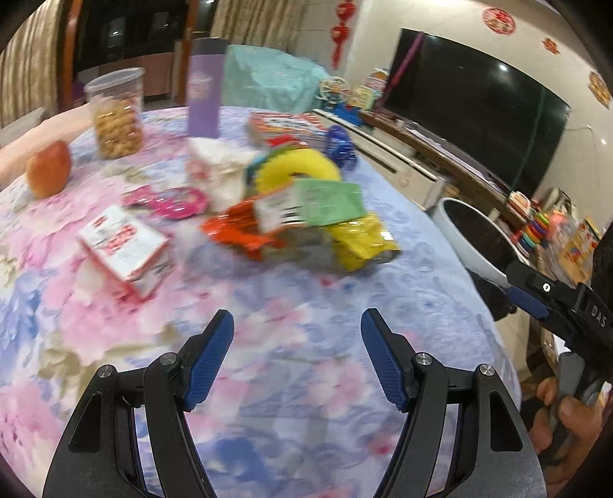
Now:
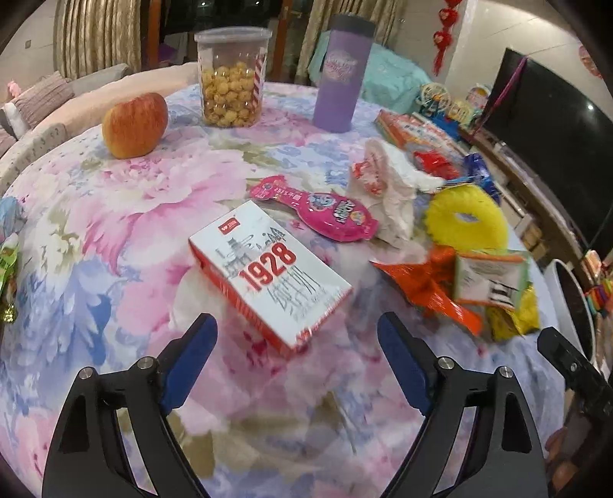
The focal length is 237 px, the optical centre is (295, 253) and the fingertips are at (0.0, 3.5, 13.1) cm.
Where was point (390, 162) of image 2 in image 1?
[194, 153]
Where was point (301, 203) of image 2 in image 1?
[154, 200]
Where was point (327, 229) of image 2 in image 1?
[169, 212]
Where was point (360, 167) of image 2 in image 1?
[189, 163]
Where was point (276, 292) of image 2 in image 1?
[121, 254]
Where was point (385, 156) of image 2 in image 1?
[193, 147]
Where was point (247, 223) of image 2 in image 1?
[110, 218]
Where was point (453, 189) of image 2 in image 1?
[275, 155]
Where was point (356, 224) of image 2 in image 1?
[189, 203]
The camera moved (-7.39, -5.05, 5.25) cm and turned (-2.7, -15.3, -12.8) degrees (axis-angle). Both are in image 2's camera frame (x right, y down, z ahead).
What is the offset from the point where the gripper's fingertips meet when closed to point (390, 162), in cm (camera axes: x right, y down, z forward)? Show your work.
In image 1: (194, 153)
Lens distortion: too large to triangulate
Estimated depth ~ 13.7 cm
Right of the camera ~ 6.2 cm
Down from the camera ~ -5.9 cm
Offset = (right, down, depth) - fingertips = (6.2, -5.9, 13.7) - (0.0, 3.5, 13.1) = (6.2, -9.4, 0.6) cm
Would the fingertips close on that exact spot? no
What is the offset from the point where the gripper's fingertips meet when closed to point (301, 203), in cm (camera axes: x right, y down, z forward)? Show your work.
In image 1: (154, 200)
Lens distortion: too large to triangulate
Estimated depth ~ 18.2 cm
Right of the camera = (x - centre x) * depth / focal length = (301 - 295) * 18.2 / 237 = 0.5 cm
Down from the camera = (y - centre y) * depth / focal length = (203 - 253) * 18.2 / 237 = -3.8 cm
Offset = (right, down, depth) - fingertips = (0.5, -3.8, 18.2) - (0.0, 3.5, 13.1) = (0.5, -7.3, 5.1) cm
Would the fingertips close on that exact spot? no
